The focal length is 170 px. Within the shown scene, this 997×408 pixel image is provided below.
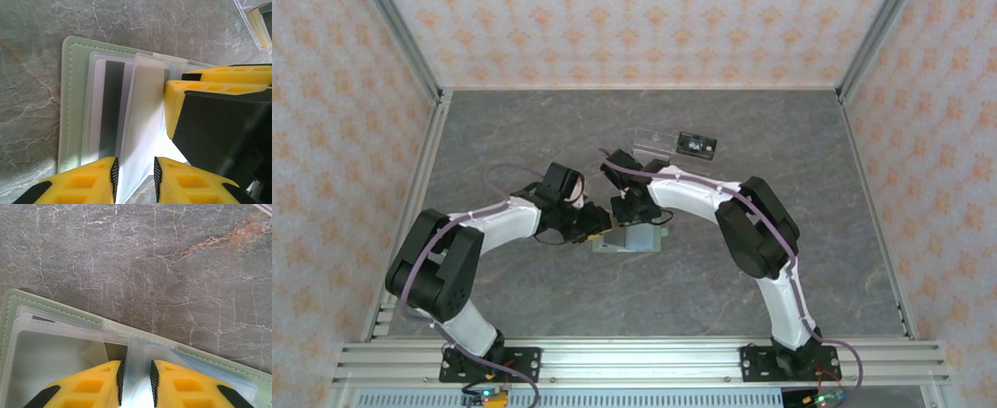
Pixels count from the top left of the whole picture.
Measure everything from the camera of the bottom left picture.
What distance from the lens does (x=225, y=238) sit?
79 millimetres

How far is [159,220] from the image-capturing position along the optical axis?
0.081m

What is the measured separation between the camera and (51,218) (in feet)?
0.285

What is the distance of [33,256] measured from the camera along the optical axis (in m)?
0.092

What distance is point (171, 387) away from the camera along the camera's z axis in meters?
0.062

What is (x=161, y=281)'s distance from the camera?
8.7cm

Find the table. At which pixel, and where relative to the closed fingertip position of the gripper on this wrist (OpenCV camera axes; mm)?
(170, 267), offset (16, -54, -9)

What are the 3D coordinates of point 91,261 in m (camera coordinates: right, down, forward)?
(-0.025, -0.023, 0.089)

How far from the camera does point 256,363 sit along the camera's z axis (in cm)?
8.9

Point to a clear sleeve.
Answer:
(140,357)

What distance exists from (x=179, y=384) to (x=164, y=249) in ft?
0.208

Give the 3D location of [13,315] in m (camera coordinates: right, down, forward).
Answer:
(-0.075, 0.006, 0.099)

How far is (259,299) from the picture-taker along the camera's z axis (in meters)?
0.082

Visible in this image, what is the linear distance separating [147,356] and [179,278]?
4.4 centimetres

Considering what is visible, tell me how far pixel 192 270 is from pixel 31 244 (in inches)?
3.47

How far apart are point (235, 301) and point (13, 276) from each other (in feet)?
0.405
